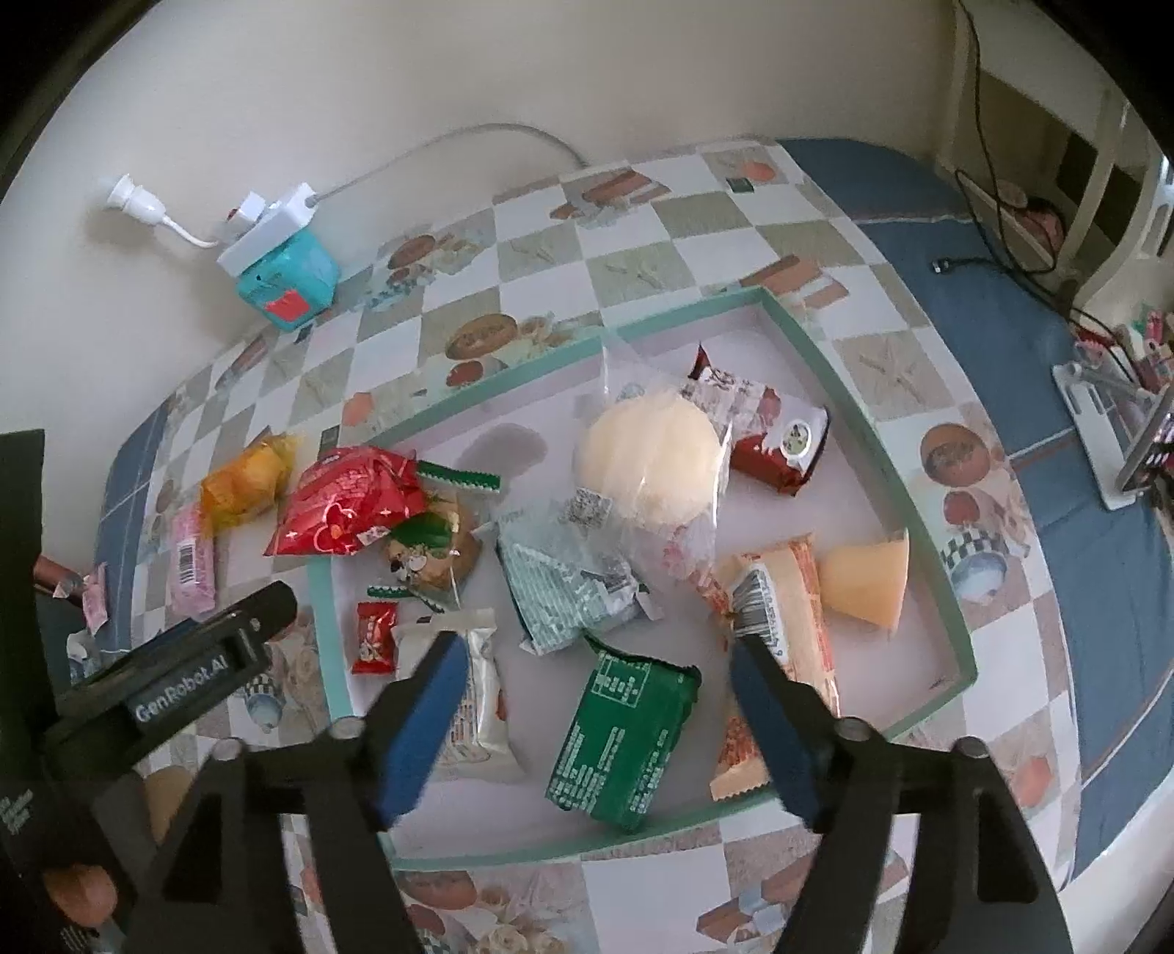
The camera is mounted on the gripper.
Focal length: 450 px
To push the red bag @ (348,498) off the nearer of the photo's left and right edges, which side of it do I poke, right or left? right
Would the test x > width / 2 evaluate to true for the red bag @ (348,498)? no
